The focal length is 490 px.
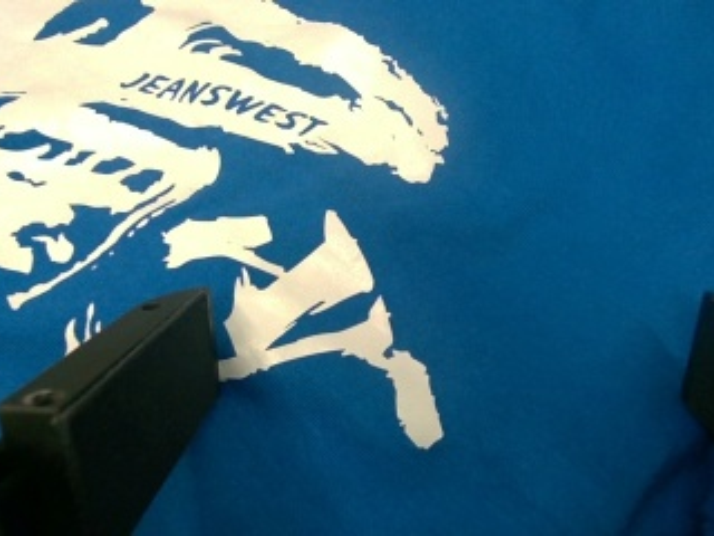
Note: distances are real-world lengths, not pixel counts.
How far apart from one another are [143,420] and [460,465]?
0.153 feet

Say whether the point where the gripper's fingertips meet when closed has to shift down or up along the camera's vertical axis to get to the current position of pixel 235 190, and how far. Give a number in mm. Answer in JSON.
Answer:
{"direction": "up", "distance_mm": 24}

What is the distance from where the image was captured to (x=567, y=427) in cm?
7.6

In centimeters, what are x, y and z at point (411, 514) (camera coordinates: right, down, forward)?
(0.9, 3.8, 7.4)

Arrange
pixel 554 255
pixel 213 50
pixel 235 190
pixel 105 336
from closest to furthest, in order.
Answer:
pixel 105 336 < pixel 554 255 < pixel 235 190 < pixel 213 50

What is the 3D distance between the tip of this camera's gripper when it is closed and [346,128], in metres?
0.048

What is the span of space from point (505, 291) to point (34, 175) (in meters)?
0.114

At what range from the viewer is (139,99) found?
0.132 metres

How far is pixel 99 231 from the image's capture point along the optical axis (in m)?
0.114

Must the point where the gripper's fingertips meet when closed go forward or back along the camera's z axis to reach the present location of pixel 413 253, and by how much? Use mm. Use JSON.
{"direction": "back", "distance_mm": 18}

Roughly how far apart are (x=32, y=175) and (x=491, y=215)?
0.109 metres

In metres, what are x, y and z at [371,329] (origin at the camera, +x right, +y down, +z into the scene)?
(0.003, 0.011, 0.086)

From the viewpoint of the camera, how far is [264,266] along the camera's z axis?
9.3cm

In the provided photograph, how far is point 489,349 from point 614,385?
0.071 ft

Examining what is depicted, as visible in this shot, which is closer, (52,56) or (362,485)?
(362,485)

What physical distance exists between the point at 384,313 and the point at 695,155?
0.075m

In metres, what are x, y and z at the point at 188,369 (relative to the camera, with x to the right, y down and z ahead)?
(-0.025, 0.015, 0.075)

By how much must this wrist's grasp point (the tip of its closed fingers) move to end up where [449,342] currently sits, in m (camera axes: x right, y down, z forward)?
(-0.003, 0.007, -0.026)

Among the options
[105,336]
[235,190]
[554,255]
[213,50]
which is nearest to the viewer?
[105,336]

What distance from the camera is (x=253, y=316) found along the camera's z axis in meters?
0.088

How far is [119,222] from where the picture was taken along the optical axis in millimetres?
114

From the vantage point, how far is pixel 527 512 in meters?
0.072

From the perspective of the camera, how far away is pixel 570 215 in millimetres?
94

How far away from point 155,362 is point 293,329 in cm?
2.5

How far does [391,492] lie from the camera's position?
0.076m

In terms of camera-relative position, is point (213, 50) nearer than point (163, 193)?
No

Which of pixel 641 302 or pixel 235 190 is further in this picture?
pixel 235 190
